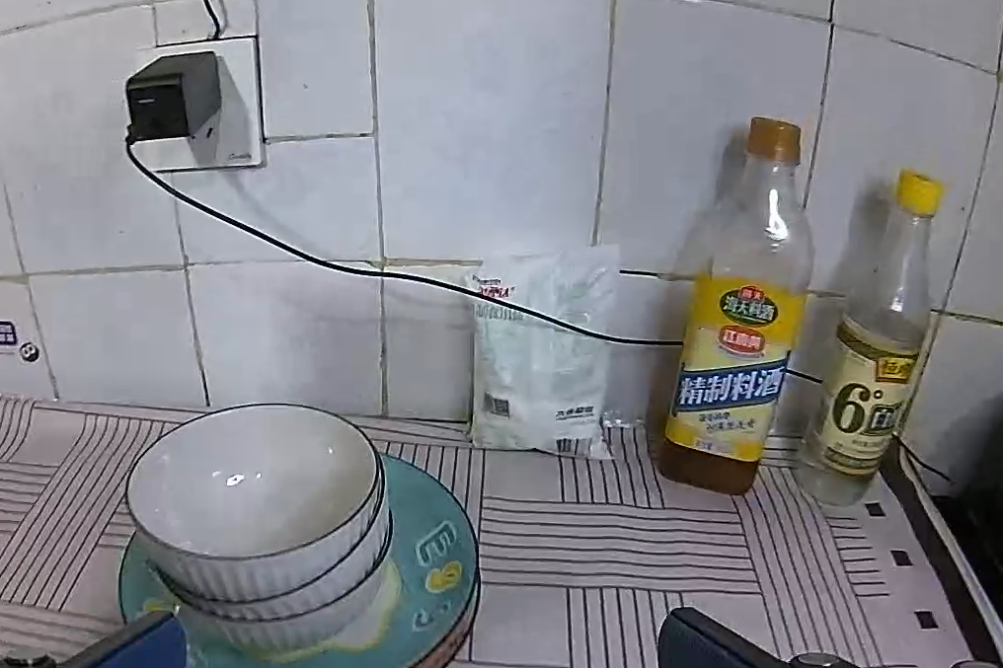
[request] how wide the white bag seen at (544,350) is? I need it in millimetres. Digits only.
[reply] 96
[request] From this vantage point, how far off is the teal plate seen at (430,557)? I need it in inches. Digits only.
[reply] 16.3
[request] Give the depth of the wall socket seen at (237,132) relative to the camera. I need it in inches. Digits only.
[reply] 18.0
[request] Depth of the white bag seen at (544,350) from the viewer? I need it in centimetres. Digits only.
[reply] 49.4
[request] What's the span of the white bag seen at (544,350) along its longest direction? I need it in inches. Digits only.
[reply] 5.6
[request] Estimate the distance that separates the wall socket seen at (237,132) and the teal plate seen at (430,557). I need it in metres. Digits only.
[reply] 0.309
